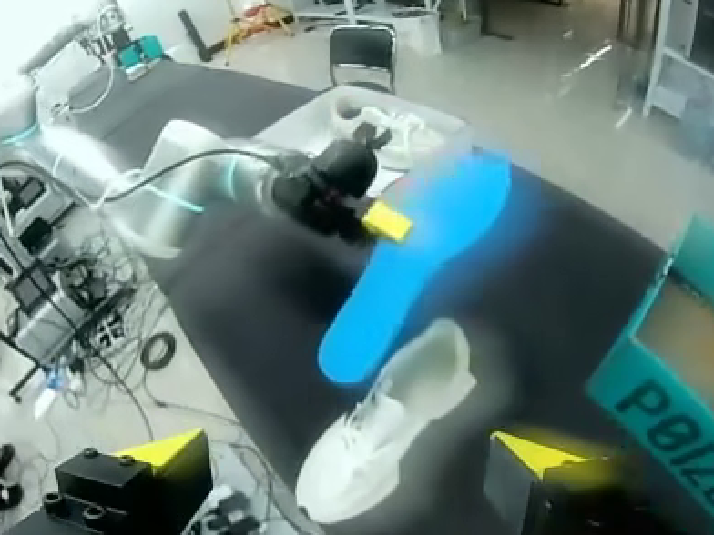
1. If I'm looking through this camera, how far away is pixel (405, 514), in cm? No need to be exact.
40 cm.
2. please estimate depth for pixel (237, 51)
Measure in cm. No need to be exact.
415 cm.
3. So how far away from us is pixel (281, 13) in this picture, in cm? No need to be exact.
426 cm.
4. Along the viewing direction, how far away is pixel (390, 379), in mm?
420 mm.
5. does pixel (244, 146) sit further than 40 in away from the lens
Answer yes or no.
No.
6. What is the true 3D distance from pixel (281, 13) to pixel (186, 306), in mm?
5048 mm.
